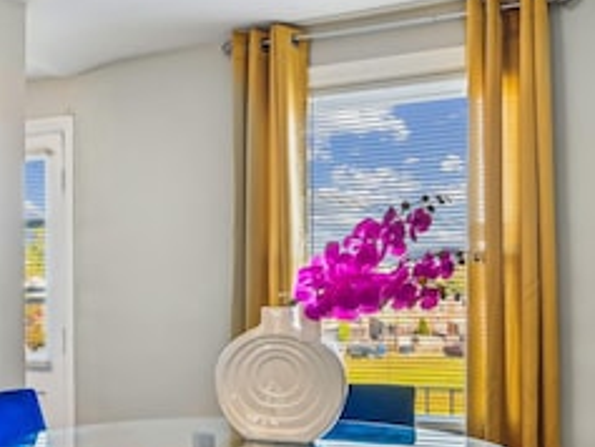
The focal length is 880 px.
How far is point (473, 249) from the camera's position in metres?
3.21

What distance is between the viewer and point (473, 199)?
3.22 meters

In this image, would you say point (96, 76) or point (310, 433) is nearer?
point (310, 433)

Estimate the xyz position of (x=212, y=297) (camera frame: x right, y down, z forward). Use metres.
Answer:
(-0.36, 0.31, 3.64)

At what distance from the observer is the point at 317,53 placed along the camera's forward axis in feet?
11.8

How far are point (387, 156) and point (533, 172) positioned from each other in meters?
0.57

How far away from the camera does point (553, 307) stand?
3082 millimetres

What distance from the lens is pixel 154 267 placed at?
3.74 meters

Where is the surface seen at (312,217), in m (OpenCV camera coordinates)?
(0.05, -0.02, 3.56)

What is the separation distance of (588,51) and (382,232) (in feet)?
4.55

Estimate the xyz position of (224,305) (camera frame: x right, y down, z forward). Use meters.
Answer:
(-0.30, 0.34, 3.62)

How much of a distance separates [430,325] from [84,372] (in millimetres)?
1519

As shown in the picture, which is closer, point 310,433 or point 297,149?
point 310,433

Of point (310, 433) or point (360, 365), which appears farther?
point (360, 365)

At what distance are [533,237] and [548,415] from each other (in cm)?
59

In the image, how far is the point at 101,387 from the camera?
3.77 m

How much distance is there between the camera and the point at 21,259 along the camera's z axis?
9.58 feet

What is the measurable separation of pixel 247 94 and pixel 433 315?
110 cm

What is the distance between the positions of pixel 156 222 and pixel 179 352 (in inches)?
22.5

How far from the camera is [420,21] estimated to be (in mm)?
3434

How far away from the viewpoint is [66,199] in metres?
3.95
